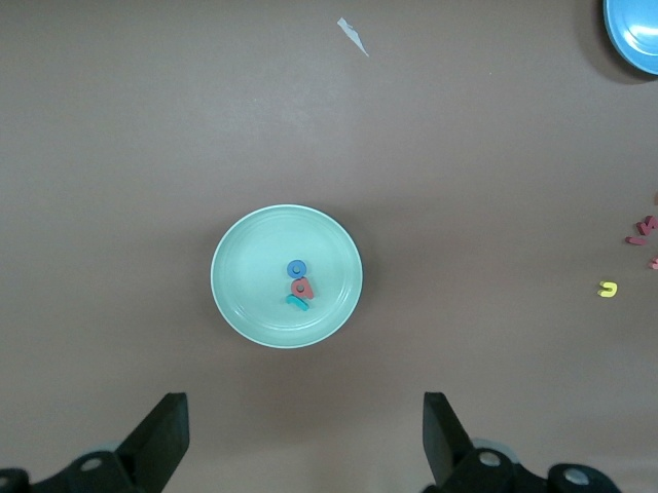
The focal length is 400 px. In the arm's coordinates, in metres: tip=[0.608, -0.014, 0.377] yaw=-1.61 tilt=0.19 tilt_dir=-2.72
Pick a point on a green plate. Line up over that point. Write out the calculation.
Green plate: pixel (278, 235)
Going straight down, the gripper lands at: (299, 224)
Offset right in the image ~ -0.029 m
Offset up in the image ~ -0.013 m
Image right, in the arm's axes = (cos(yaw), sin(yaw)) = (cos(-1.61), sin(-1.61)) = (-0.039, -0.999)
Image up, in the arm's axes = (-sin(yaw), cos(yaw)) = (0.999, -0.039)
Move = offset right * image right + offset up * image up = -0.029 * (-0.039, -0.999) + (-0.013) * (0.999, -0.039) = (-0.012, 0.029) m
Target = tip + move = (0.608, -0.014) + (-0.012, 0.029) = (0.596, 0.015) m
Length of the move = sqrt((-0.012)**2 + 0.029**2) = 0.031 m
Already lined up (within 0.02 m)? 0.031 >= 0.02, so no
